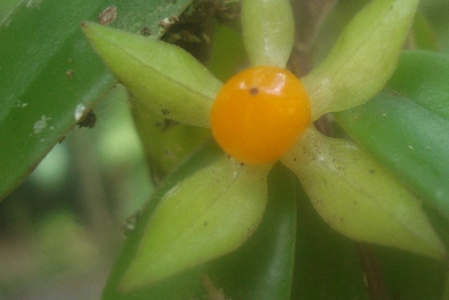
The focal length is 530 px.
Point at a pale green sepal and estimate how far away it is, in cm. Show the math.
Location: (361, 196)
Edges: (295, 147), (442, 255)
Span in pixels = sqrt((442 - 295)^2 + (255 - 147)^2) = 182 px
Physical span: about 2.2 cm
Depth = focal length * physical span / span in pixels = 530 * 2.2 / 182 = 6.4 cm
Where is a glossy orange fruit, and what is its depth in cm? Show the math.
Location: (260, 114)
Edges: (220, 146), (300, 81)
Span in pixels = sqrt((300 - 220)^2 + (146 - 81)^2) = 103 px
Physical span: about 1.2 cm
Depth = focal length * physical span / span in pixels = 530 * 1.2 / 103 = 6.2 cm
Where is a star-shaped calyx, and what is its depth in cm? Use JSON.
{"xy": [270, 128], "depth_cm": 6.2}
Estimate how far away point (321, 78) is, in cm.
7.1
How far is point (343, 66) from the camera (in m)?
0.069
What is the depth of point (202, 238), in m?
0.061
